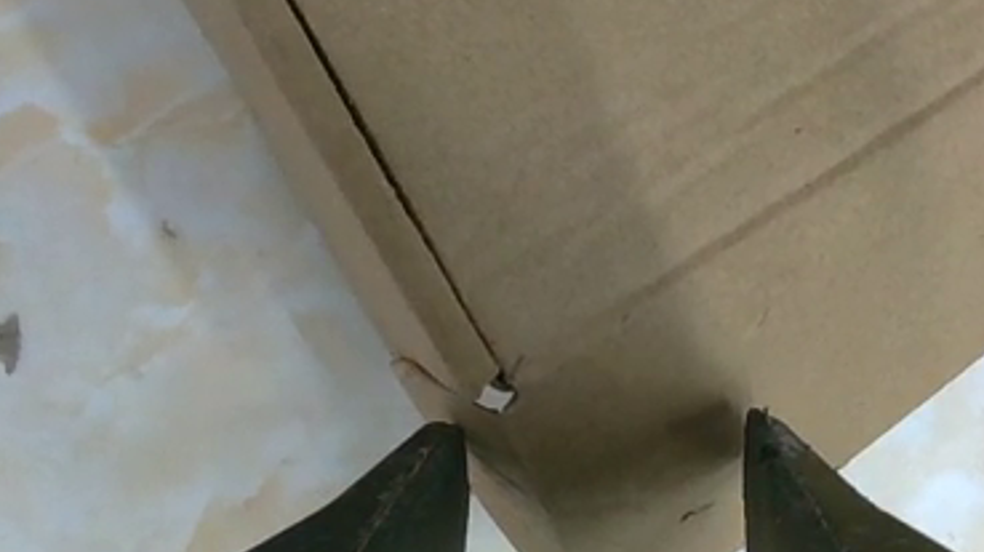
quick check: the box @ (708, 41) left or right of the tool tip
right
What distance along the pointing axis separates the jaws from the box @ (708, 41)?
3.3 cm
